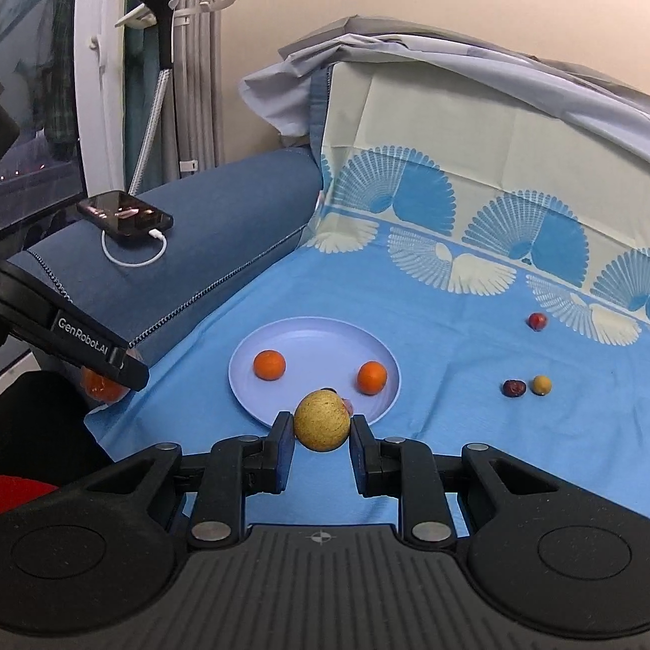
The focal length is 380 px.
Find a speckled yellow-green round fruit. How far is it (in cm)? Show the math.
Pixel: (321, 420)
Opposite edges: (293, 420), (349, 420)
Span in the image = 349 − 293 = 56 px
Physical span ≈ 2.0 cm
Distance = focal length × physical span / span in the image = 380 × 2.0 / 56 = 13.6 cm
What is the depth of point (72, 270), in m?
0.340
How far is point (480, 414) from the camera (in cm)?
41.1
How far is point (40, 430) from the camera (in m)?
0.307
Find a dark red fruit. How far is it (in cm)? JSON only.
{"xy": [513, 387], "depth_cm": 42.9}
